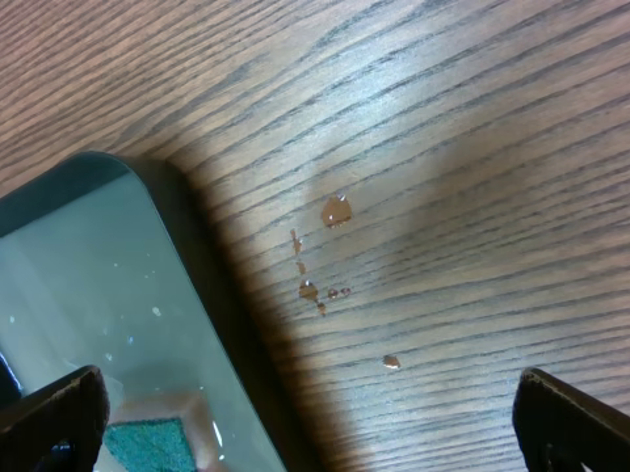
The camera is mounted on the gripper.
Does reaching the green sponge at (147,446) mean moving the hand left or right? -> left
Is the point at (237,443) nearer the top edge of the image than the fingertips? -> no
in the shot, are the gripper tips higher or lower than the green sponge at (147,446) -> higher
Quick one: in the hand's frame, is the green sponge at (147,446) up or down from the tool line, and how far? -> down by 120 mm
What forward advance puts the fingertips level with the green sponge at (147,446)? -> 81 mm
